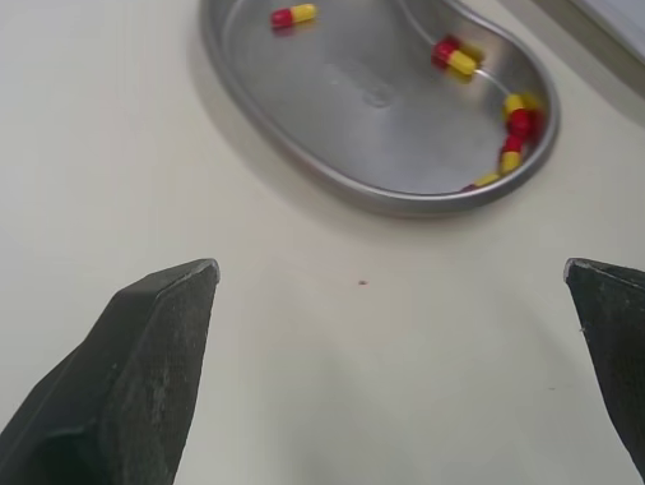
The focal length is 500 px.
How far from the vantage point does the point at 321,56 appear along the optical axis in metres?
0.24

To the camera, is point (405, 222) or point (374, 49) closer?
point (405, 222)

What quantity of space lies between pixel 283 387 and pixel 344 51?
161 mm

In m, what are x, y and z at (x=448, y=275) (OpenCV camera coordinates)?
(0.048, 0.012, 0.190)

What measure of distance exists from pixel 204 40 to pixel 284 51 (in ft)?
0.13

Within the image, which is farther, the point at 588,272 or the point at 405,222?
the point at 405,222

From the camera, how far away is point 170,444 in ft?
0.25

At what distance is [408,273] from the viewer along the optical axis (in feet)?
0.62

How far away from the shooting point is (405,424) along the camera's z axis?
166 millimetres

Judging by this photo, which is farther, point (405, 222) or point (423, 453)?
point (405, 222)

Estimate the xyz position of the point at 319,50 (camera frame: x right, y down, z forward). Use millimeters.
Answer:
(-1, -94, 245)

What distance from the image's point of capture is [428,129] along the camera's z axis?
0.733ft

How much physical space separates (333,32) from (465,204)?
0.12m

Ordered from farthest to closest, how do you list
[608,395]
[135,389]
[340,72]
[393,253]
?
[340,72] → [393,253] → [608,395] → [135,389]

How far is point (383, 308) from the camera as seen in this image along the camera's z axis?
7.25 inches

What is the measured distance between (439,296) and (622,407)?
0.341 feet

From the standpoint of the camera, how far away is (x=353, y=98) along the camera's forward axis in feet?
0.76

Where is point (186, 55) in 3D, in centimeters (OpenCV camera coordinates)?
(-6.4, -8.9, 24.1)

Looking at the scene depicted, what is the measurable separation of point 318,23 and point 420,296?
0.15 metres

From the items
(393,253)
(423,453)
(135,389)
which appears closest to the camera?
(135,389)

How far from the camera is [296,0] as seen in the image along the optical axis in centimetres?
25.7

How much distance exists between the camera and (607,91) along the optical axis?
0.23 m

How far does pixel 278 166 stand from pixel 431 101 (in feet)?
0.26
